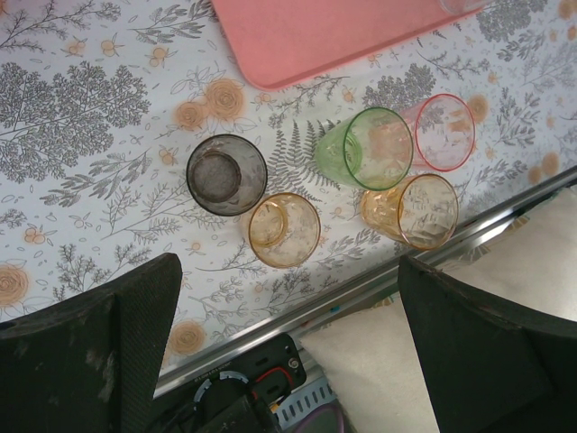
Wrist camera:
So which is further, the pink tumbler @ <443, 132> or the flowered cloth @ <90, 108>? The pink tumbler
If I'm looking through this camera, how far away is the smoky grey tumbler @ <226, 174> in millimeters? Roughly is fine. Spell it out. Three hundred ninety millimetres
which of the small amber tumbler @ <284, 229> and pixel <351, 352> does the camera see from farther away The small amber tumbler @ <284, 229>
